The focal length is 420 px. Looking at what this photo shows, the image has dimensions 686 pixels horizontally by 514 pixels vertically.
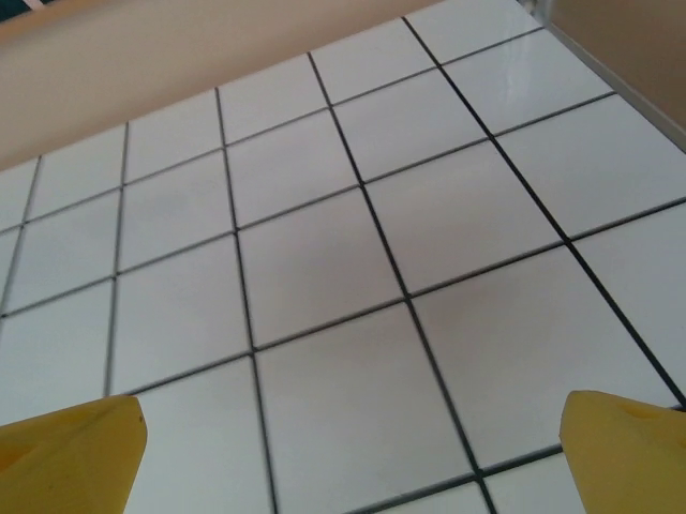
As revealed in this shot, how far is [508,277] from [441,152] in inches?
4.46

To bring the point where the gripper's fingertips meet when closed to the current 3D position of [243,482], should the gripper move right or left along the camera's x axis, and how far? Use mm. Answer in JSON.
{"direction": "left", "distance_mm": 54}

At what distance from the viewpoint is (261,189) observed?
1.096 ft

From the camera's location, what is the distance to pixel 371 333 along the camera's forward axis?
0.811 ft

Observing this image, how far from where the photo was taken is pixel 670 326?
0.211 m

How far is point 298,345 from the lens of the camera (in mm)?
254

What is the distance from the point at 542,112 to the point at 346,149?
14.8 cm

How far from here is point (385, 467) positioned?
8.18 inches

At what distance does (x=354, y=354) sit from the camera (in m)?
0.243

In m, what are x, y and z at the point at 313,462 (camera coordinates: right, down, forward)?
(-0.015, 0.103, 0.217)

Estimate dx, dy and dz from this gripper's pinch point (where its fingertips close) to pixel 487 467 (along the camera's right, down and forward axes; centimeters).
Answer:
(6.6, 6.3, 10.5)

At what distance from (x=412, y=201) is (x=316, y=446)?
6.56 inches

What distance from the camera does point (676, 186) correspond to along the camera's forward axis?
25.1cm

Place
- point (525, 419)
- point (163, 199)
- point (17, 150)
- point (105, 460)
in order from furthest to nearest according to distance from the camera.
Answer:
point (17, 150)
point (163, 199)
point (525, 419)
point (105, 460)

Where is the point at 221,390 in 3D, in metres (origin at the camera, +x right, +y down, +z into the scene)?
(-0.072, 0.076, 0.250)

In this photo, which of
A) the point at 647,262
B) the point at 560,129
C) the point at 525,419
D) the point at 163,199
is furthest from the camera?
the point at 163,199

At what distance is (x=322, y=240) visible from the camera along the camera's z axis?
292mm

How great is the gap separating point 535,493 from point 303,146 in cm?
28.3

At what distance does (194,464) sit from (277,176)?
211 millimetres

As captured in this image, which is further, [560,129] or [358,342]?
[560,129]

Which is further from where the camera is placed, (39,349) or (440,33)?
(440,33)

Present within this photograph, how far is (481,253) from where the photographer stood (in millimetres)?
258

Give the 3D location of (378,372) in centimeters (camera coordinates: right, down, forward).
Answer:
(2.0, 6.1, 23.4)

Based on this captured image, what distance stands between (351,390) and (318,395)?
1.8 cm

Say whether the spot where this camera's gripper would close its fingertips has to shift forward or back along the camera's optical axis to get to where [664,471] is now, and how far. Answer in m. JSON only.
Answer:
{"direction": "back", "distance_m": 0.029}

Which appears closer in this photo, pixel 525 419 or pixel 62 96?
pixel 525 419

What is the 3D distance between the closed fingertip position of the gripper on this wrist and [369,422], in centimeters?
13.8
